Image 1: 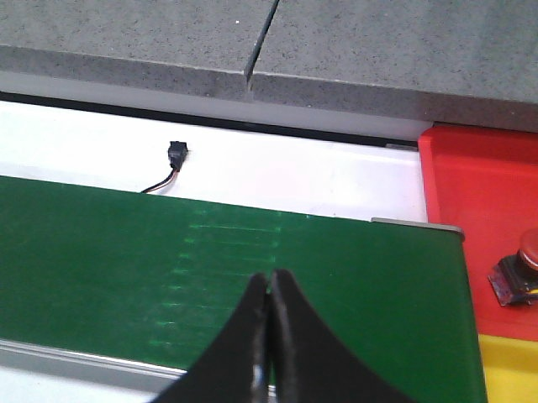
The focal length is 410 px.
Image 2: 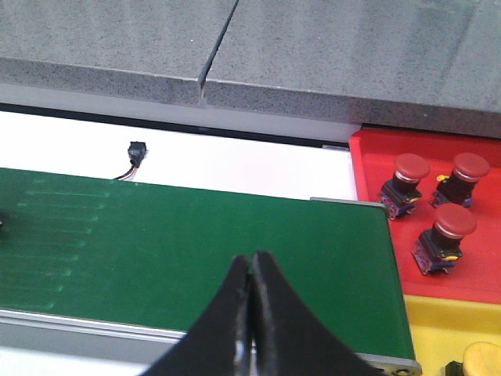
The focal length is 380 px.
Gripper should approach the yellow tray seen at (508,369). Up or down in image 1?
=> Down
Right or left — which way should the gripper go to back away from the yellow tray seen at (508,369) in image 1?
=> Left
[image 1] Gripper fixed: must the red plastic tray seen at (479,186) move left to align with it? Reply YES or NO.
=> YES
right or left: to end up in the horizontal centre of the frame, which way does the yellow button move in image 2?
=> Left
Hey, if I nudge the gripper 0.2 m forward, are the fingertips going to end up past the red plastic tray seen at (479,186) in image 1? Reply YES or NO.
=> NO
